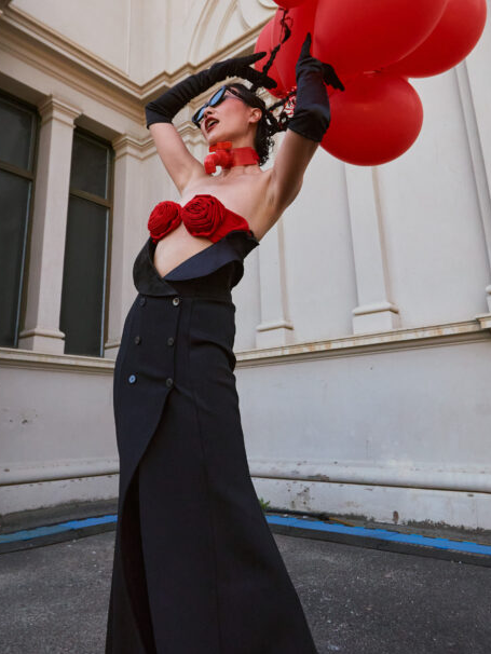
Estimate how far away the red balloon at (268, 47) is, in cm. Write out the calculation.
Edge pixels: (276, 12), (275, 97)
Actual size ≈ 32.5 cm
Apparent size = √((276 − 275)² + (97 − 12)²) = 85 px
Focal length ≈ 520 px
Depth = focal length × actual size ÷ apparent size = 520 × 32.5 ÷ 85 = 198.8 cm
